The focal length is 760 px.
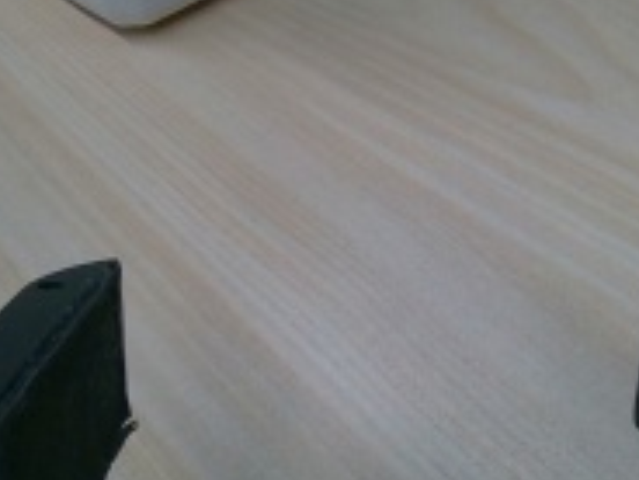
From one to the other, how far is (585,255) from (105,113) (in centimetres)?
12.4

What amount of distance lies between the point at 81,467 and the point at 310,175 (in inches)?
4.18

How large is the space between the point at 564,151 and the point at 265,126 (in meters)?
0.072

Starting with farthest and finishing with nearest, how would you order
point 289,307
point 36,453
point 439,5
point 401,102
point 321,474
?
point 439,5 > point 401,102 > point 289,307 > point 321,474 > point 36,453

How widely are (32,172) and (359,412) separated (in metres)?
0.103

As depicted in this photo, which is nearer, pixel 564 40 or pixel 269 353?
pixel 269 353

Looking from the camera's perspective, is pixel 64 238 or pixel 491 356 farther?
pixel 64 238

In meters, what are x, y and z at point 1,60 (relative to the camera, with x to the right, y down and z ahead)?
(-0.092, -0.052, 0.217)

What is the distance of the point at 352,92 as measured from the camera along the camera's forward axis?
19.6 centimetres

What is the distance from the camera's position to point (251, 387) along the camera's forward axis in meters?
0.145

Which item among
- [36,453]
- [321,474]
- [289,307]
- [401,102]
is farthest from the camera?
[401,102]

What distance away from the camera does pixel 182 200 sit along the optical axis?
0.581ft

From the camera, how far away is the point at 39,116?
0.200 metres

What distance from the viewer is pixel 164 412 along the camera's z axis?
14.3 centimetres

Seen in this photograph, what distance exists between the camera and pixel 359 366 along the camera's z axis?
0.146 m

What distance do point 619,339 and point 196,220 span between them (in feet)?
0.306

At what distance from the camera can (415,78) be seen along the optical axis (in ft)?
0.649

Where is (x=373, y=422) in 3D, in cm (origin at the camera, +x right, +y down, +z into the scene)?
(1.0, 3.4, 13.9)

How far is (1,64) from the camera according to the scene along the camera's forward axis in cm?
21.6

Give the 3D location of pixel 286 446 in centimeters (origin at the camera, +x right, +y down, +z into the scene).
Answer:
(-0.6, 3.8, 13.7)

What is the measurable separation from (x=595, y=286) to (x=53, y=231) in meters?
0.120

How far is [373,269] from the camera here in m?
0.161
